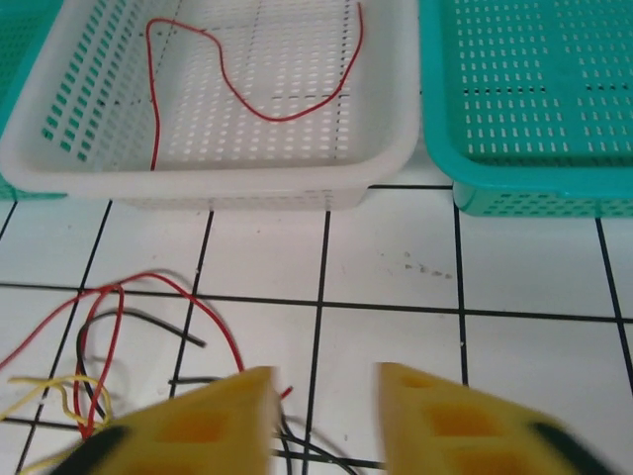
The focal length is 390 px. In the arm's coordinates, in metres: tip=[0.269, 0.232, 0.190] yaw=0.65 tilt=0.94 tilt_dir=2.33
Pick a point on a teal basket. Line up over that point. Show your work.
Teal basket: pixel (528, 79)
Spot straight below the gripper: (364, 417)
Gap right in the picture ≈ 0.163 m
Gap up in the picture ≈ 0.267 m
Picture right, in the arm's axes = (cos(yaw), sin(yaw)) = (cos(0.65), sin(0.65)) = (0.796, 0.605)
Picture up, in the arm's axes = (-sin(yaw), cos(yaw)) = (-0.605, 0.796)
Move = gap right × picture right + gap up × picture up = 0.163 × (0.796, 0.605) + 0.267 × (-0.605, 0.796) = (-0.032, 0.311) m
New position = tip + move = (0.269, 0.232) + (-0.032, 0.311) = (0.237, 0.543) m
Length of the move = √((-0.032)² + 0.311²) = 0.313 m
Lined up already (within 0.02 m)? 0.313 ≥ 0.02, so no
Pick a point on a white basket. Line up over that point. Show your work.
White basket: pixel (77, 139)
Spot straight below the gripper: (364, 417)
Gap right in the picture ≈ -0.199 m
Gap up in the picture ≈ 0.191 m
Picture right, in the arm's axes = (cos(yaw), sin(yaw)) = (cos(0.65), sin(0.65)) = (0.796, 0.605)
Picture up, in the arm's axes = (-sin(yaw), cos(yaw)) = (-0.605, 0.796)
Move = gap right × picture right + gap up × picture up = -0.199 × (0.796, 0.605) + 0.191 × (-0.605, 0.796) = (-0.274, 0.032) m
New position = tip + move = (0.269, 0.232) + (-0.274, 0.032) = (-0.005, 0.264) m
Length of the move = √((-0.274)² + 0.032²) = 0.276 m
Lined up already (within 0.02 m)? 0.276 ≥ 0.02, so no
